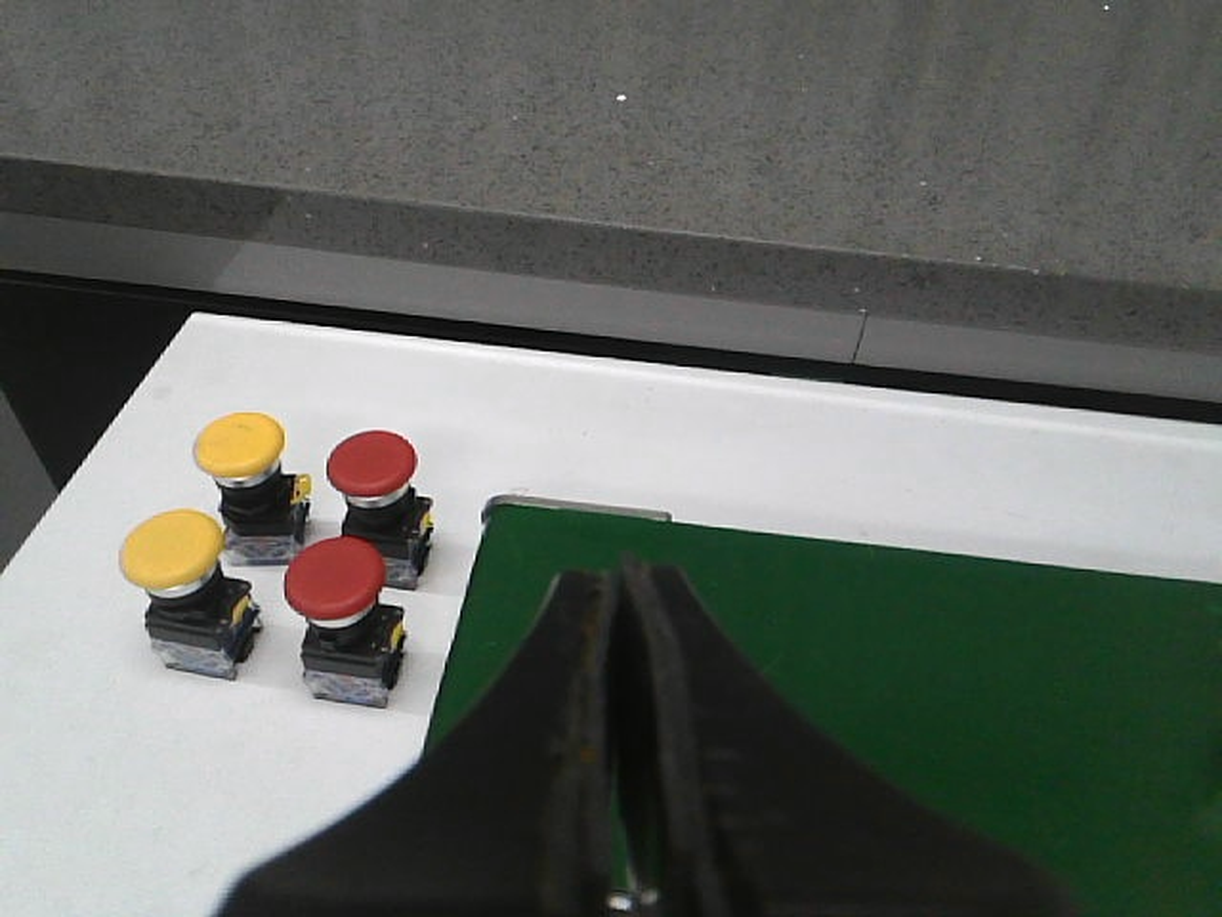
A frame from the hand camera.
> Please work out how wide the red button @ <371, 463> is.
Approximately 1.5 inches.
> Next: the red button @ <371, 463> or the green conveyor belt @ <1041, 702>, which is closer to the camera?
The green conveyor belt.
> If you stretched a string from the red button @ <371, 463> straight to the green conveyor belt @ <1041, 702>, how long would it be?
Approximately 10.9 inches.
